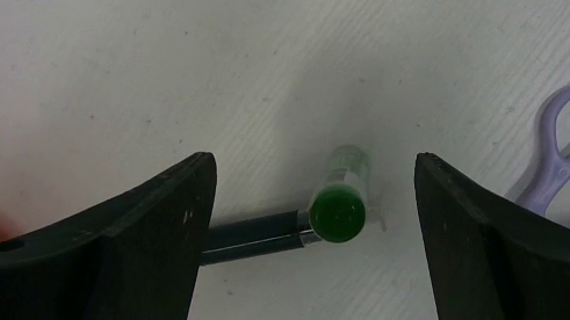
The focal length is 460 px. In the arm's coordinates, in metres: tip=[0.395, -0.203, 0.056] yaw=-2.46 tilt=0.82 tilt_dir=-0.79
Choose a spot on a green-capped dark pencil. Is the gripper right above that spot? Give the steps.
Green-capped dark pencil: at (337, 213)
Where the gripper would land: (330, 140)
Error right in the picture ≈ 0.009 m
Error up in the picture ≈ -0.015 m
Picture right, in the arm's axes = (cos(yaw), sin(yaw)) = (cos(-2.46), sin(-2.46)) = (-0.777, -0.630)
Picture up, in the arm's axes = (-sin(yaw), cos(yaw)) = (0.630, -0.777)
Move = error right · picture right + error up · picture up = 0.009 · (-0.777, -0.630) + (-0.015) · (0.630, -0.777) = (-0.016, 0.006) m
New position = tip + move = (0.395, -0.203) + (-0.016, 0.006) = (0.379, -0.197) m
Length of the move = √((-0.016)² + 0.006²) = 0.017 m
Lined up (within 0.02 m)? 0.017 < 0.02, so yes
